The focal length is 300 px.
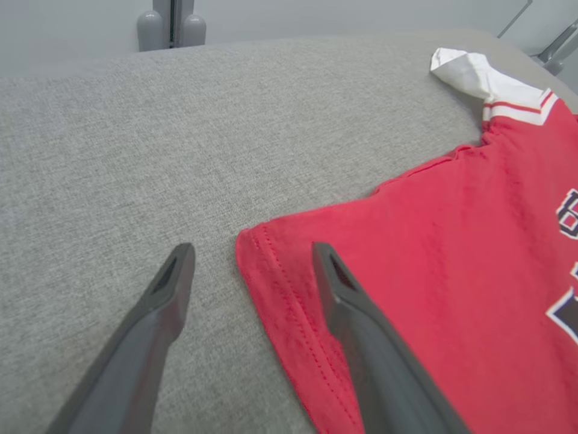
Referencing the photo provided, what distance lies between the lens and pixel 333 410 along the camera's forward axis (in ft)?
0.342

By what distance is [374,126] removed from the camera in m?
0.223

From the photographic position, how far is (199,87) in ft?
0.627

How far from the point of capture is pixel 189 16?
0.464 metres

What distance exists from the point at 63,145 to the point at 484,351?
22.1 centimetres

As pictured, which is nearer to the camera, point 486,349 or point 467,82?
point 486,349

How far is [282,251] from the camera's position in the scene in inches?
4.79

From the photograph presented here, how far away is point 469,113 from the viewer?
0.269m

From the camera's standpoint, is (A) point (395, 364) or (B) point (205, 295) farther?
(B) point (205, 295)

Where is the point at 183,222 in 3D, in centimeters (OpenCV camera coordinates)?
(-4.8, 0.2, 13.1)

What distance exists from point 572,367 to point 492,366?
0.055 meters

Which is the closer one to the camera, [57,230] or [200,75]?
[57,230]

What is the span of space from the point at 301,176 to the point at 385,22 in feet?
2.246

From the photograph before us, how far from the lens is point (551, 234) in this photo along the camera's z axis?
196mm

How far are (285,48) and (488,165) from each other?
18.5 cm

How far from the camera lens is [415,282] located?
14.4 centimetres

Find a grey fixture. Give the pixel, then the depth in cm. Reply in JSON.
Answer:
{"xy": [170, 23], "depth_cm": 46.1}

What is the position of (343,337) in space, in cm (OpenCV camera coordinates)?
(1.4, 3.2, 7.7)
